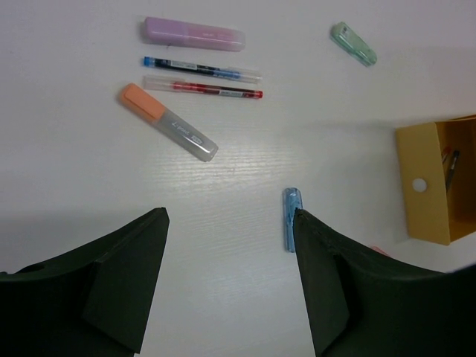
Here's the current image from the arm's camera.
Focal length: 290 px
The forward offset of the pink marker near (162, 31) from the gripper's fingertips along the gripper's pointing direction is 24cm.
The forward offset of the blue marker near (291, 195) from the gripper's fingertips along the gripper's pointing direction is 15cm.
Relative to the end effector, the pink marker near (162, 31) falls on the left.
